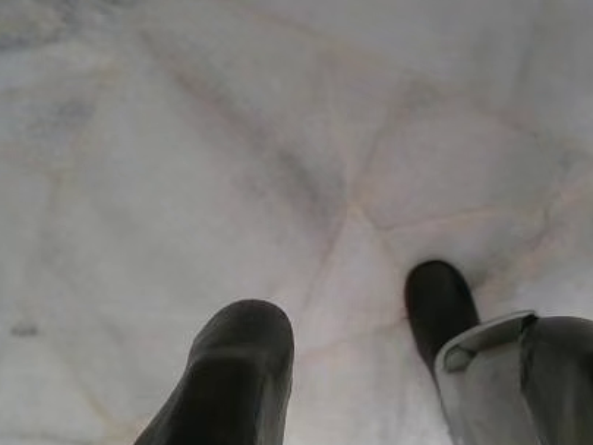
I want to know how far the spot at column 201, row 129 is from the camera.
Options: 140.4 cm | 67.8 cm | 290.5 cm | 32.8 cm
=> 67.8 cm
Tell me the distance between the spot at column 277, row 204 and the spot at column 519, row 306.
Options: 17.0 cm | 10.1 cm | 28.7 cm
=> 28.7 cm
What's the distance from my viewpoint to the spot at column 103, row 353?
Options: 70.1 cm | 32.8 cm | 149.6 cm | 319.3 cm
=> 70.1 cm
